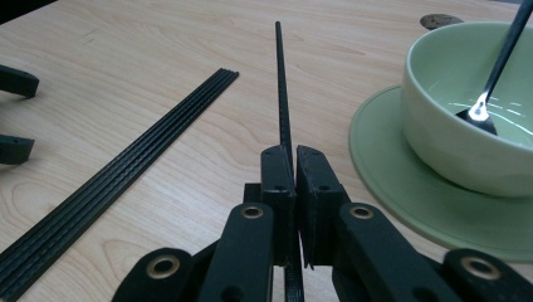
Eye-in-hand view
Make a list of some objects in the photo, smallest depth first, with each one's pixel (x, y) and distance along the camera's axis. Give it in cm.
green plate: [444, 212], 16.7 cm
metal spoon: [478, 116], 17.6 cm
light green bowl: [448, 68], 19.7 cm

